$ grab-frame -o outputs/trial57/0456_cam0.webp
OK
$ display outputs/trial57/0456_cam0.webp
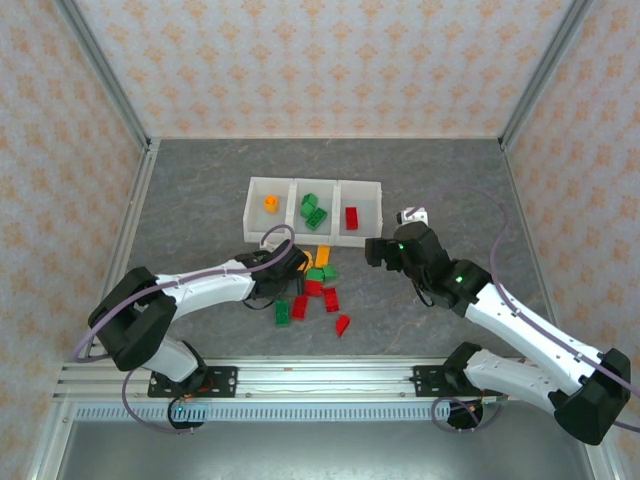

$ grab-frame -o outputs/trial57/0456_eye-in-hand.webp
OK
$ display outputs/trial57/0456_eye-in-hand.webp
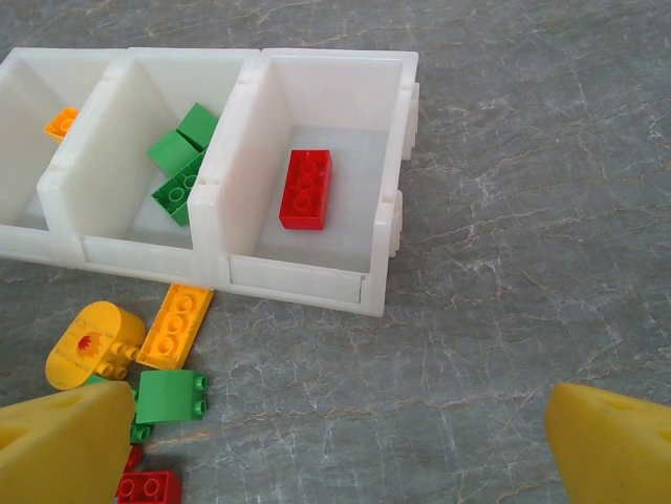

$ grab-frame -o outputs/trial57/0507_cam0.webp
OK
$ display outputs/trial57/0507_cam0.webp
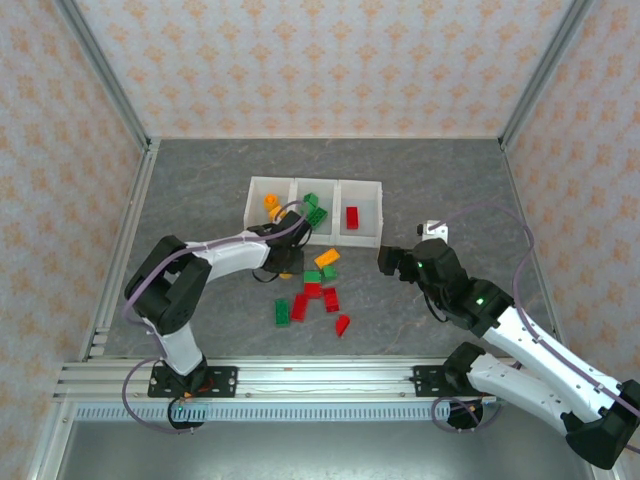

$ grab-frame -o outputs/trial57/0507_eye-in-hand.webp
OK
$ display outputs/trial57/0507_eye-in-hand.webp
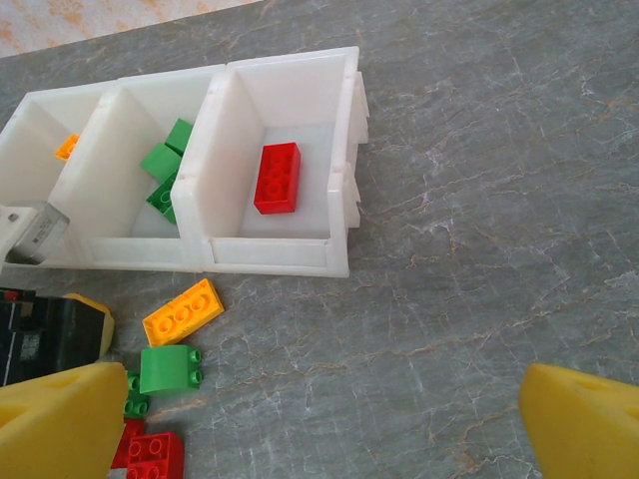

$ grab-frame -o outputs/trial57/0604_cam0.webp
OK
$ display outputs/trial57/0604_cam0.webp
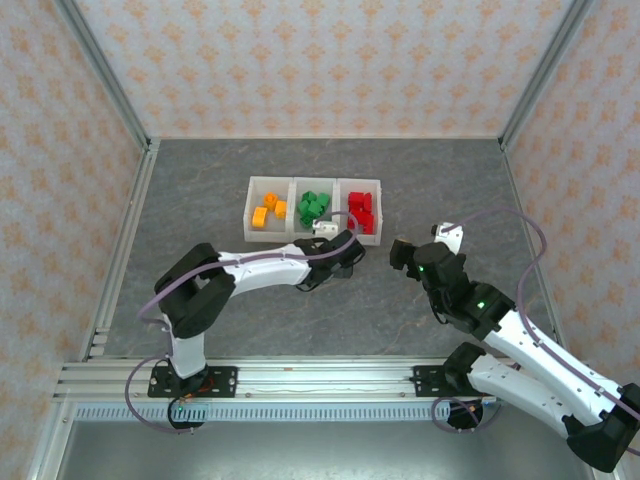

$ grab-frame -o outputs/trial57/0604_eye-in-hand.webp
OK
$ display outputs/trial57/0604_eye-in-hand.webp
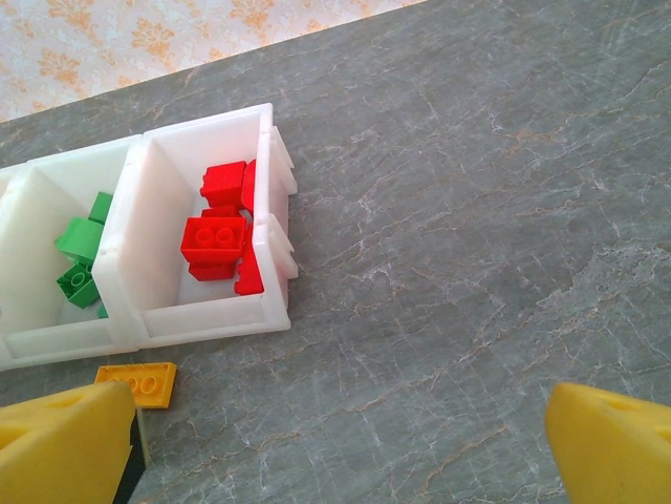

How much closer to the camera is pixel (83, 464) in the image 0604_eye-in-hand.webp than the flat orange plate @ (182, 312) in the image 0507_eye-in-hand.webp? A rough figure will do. 244 millimeters.
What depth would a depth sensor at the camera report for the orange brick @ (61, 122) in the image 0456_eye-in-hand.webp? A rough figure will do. Around 364 millimeters.
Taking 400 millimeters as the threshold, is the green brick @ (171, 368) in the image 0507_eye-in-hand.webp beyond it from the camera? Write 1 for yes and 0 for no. 0
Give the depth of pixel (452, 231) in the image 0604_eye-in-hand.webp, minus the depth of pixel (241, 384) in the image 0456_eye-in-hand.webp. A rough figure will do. 44 millimeters.
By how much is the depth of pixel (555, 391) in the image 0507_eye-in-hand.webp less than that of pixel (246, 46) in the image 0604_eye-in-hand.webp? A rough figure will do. 481 millimeters.
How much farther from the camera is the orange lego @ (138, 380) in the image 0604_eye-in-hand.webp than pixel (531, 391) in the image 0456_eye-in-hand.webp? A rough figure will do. 53 millimeters.
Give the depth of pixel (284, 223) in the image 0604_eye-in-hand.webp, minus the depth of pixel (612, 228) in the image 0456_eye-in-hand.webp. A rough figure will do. 57 millimeters.
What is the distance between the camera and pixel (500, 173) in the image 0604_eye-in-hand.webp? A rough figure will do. Around 349 millimeters.
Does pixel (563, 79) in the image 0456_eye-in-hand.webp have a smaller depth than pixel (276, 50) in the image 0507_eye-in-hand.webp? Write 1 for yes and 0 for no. 1
